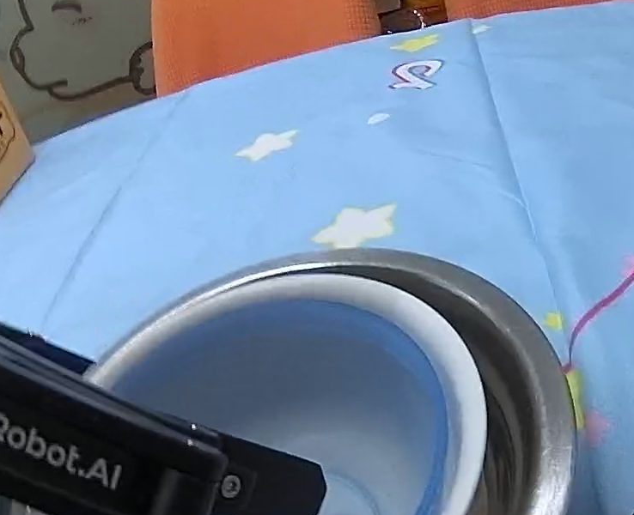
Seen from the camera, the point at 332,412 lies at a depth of 164 millimeters.
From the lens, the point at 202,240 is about 323 millimeters away.
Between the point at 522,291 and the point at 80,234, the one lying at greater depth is the point at 80,234.
